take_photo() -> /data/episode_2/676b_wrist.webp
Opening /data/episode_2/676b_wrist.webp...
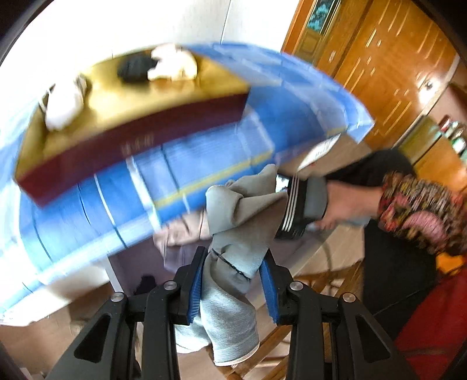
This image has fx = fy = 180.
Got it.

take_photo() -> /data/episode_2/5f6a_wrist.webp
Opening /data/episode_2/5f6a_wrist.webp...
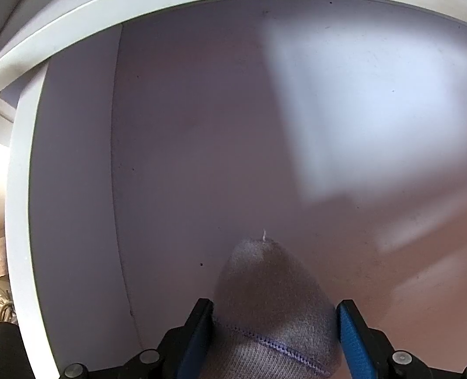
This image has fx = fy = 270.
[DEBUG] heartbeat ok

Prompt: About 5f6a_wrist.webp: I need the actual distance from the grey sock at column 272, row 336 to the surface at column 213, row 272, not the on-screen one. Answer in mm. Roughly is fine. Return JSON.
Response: {"value_mm": 49}

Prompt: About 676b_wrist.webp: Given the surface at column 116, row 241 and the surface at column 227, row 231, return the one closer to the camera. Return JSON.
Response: {"value": "surface at column 227, row 231"}

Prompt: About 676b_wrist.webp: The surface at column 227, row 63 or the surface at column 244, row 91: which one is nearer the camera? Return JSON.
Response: {"value": "surface at column 244, row 91"}

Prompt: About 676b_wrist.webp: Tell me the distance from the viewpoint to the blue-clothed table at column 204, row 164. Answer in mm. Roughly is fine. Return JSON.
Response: {"value_mm": 197}

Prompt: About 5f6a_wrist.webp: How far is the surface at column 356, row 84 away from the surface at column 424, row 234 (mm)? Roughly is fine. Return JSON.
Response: {"value_mm": 100}

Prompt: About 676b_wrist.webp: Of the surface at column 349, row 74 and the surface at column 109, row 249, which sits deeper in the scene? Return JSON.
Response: {"value": "surface at column 349, row 74"}

